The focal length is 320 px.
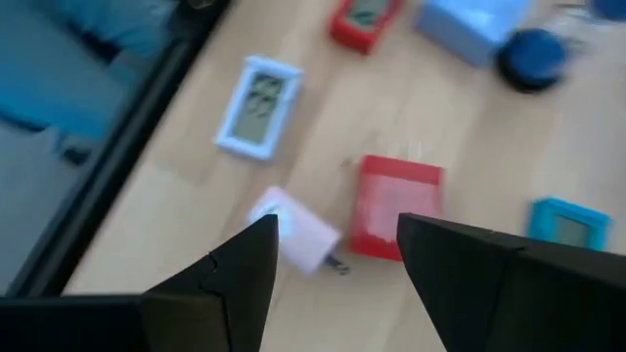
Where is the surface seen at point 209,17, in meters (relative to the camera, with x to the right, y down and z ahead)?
(-0.071, -0.110, 0.221)

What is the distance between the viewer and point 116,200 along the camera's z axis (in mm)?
204

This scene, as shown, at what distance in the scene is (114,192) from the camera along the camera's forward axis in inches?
8.12

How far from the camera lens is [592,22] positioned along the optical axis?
0.538 ft

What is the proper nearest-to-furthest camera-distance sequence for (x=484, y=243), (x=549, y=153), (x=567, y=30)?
(x=484, y=243) → (x=567, y=30) → (x=549, y=153)

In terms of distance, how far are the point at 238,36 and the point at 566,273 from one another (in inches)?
8.99

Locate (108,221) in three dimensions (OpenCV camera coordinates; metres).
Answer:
(-0.130, 0.030, 0.202)

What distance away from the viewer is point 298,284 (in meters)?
0.19

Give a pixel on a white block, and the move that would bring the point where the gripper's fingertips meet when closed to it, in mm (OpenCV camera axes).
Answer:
(294, 235), offset (-19, 12, 48)

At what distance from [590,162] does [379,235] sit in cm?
15.2

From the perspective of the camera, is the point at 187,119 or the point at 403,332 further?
the point at 187,119

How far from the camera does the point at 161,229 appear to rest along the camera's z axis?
20.0cm

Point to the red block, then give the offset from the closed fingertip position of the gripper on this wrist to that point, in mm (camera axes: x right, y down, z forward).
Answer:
(396, 204), offset (36, -2, 64)

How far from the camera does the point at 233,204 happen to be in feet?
0.66

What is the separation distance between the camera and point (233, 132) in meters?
0.20

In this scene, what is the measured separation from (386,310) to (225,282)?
0.506 ft

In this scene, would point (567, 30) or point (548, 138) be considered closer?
point (567, 30)

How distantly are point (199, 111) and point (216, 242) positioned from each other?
8.8cm

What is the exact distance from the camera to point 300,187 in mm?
203
